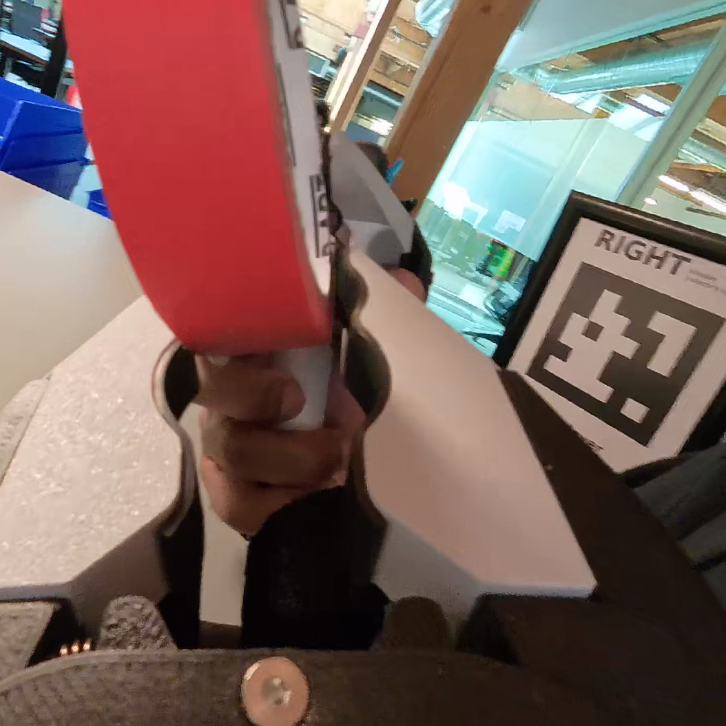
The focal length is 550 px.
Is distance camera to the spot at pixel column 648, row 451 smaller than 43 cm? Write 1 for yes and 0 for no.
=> 0
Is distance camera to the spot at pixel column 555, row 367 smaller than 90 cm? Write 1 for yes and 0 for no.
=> 1
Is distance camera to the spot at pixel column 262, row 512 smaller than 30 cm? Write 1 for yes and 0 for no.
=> 1
